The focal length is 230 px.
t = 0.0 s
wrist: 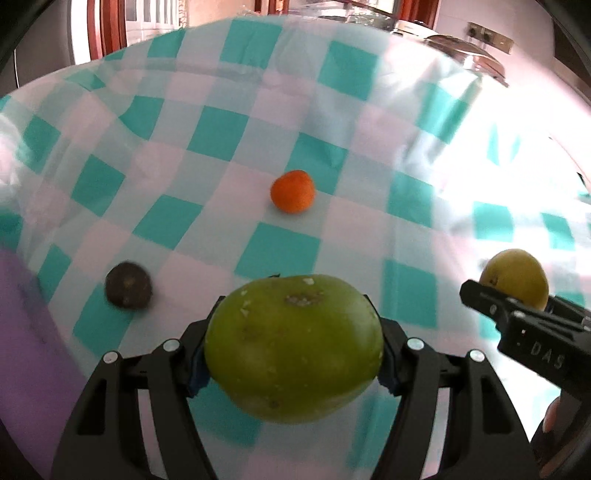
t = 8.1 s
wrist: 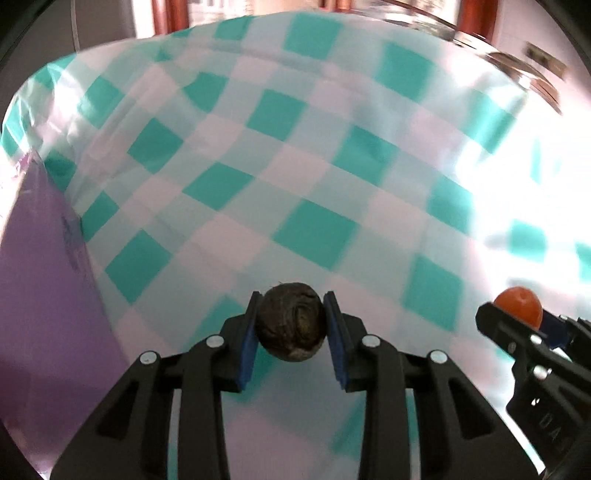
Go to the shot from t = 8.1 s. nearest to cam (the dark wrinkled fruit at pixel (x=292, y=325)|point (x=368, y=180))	the dark wrinkled fruit at pixel (x=292, y=325)
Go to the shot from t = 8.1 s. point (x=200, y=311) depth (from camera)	15.9 cm
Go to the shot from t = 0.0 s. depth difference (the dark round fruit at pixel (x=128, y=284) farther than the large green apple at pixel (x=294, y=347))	6.1 cm
